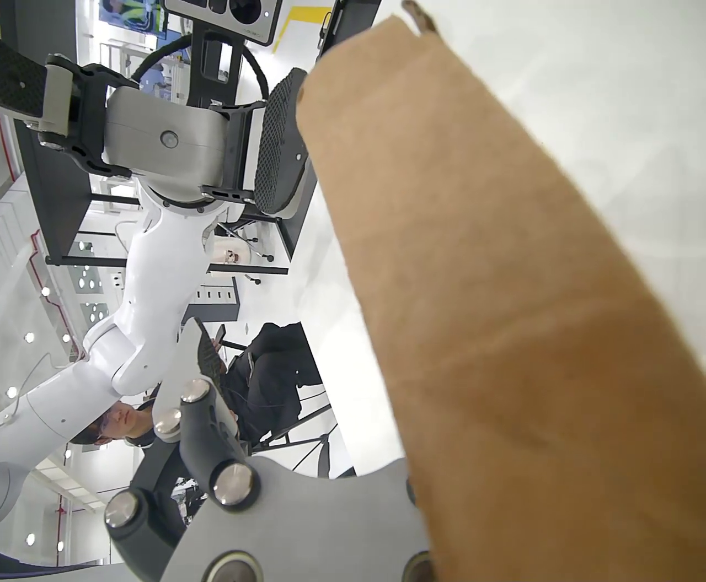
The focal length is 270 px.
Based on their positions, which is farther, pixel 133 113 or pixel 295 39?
pixel 295 39

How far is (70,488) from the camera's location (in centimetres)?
370.5

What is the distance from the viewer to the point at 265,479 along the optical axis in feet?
0.198

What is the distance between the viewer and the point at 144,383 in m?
0.406

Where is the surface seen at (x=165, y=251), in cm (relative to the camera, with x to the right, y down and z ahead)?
(-21.0, -4.3, 30.6)

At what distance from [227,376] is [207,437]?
122.4cm

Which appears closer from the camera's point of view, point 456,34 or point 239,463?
point 239,463

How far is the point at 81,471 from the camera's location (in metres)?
3.791

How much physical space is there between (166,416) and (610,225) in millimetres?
208

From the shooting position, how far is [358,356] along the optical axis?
0.314 m

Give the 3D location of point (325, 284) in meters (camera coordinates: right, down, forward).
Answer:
(-0.030, -0.004, 0.385)

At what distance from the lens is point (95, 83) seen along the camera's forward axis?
11.0 cm

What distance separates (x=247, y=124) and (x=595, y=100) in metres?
0.188

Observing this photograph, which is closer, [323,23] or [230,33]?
[230,33]

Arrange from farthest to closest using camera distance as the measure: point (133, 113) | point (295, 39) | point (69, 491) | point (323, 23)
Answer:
point (69, 491) → point (295, 39) → point (323, 23) → point (133, 113)

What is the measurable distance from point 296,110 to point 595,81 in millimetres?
163

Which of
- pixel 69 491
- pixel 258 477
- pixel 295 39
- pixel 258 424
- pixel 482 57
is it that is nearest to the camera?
pixel 258 477

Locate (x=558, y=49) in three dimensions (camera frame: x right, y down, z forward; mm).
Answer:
(129, -144, 142)

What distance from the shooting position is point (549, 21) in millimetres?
144

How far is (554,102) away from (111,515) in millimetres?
260

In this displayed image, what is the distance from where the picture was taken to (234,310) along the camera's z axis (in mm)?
2714

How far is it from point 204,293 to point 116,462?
3739 mm

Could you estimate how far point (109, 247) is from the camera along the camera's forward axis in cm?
422.8
